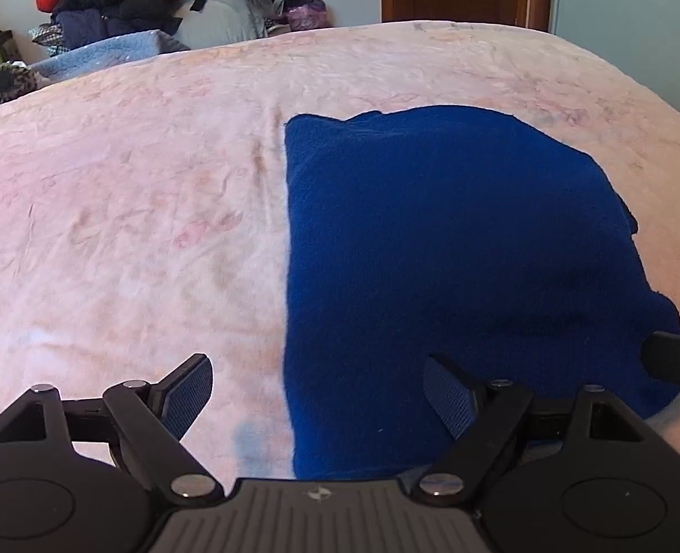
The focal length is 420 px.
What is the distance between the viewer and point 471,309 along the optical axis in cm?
15.9

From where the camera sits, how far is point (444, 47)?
0.538 meters

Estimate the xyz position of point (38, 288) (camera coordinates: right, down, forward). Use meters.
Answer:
(-0.203, 0.010, 0.235)

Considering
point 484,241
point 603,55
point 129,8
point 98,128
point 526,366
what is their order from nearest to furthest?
point 526,366 → point 484,241 → point 98,128 → point 603,55 → point 129,8

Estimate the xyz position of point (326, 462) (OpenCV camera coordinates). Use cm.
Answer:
(-0.4, 6.4, 13.6)

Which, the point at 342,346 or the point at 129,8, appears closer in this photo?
the point at 342,346

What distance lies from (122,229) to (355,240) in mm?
179

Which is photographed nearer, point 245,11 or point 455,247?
point 455,247

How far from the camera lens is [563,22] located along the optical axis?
1032 millimetres

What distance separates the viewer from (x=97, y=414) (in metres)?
0.085

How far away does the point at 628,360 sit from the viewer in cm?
14.2

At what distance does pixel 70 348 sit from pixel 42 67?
94.6 cm

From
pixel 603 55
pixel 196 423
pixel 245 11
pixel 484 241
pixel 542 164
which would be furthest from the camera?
pixel 245 11

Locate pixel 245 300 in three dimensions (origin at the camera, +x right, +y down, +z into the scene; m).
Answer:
(-0.051, 0.013, 0.226)

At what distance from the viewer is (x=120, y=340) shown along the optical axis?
0.681 feet

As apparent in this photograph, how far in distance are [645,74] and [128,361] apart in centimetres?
114.8

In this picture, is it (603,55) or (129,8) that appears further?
(129,8)

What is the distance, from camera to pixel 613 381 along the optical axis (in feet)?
0.452

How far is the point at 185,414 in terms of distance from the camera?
0.109 metres

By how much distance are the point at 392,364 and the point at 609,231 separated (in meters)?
0.148

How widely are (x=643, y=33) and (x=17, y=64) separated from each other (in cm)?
143.0

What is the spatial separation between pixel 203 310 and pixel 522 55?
561 millimetres

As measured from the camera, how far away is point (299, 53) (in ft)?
1.760
